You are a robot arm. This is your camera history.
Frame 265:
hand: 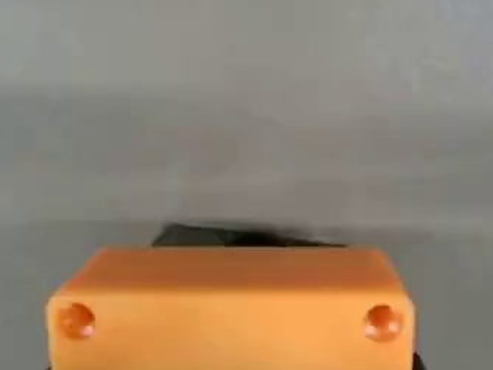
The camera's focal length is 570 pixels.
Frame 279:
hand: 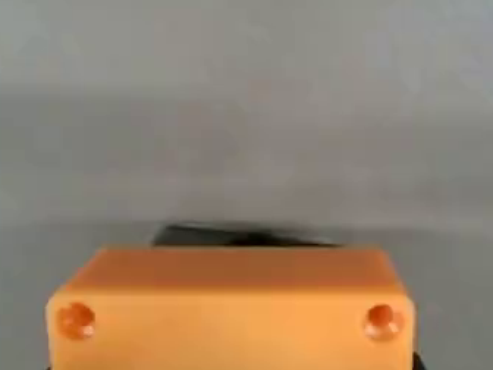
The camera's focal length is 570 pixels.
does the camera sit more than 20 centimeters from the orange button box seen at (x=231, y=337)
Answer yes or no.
no
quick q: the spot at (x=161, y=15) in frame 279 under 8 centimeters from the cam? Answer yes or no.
no
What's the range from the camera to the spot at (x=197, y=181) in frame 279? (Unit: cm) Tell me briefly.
Estimated at 19.5 centimeters.
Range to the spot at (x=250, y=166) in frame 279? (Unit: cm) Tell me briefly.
19.4 centimeters.
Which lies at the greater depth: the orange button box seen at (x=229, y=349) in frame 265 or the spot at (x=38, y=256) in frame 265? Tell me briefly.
Farther: the spot at (x=38, y=256) in frame 265
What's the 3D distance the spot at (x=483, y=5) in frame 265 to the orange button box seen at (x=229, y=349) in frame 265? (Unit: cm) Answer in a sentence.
It comes to 13.9 centimeters.
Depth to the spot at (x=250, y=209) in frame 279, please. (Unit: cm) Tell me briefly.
Close to 19.6 centimeters.
